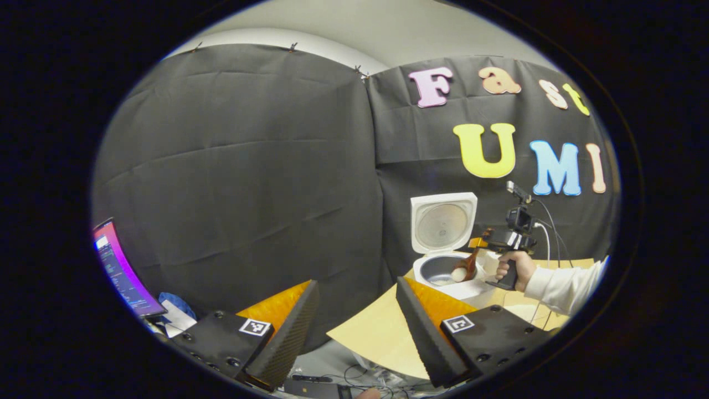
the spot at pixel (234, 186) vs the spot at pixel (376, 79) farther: the spot at pixel (376, 79)
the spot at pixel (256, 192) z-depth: 0.609 m
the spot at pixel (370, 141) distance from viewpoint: 1.082 m
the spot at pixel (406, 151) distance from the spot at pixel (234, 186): 0.948 m
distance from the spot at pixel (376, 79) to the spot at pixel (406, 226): 1.252 m
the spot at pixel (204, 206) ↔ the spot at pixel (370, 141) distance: 1.003 m
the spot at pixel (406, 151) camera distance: 1.018 m
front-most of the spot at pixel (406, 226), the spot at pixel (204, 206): the spot at pixel (204, 206)
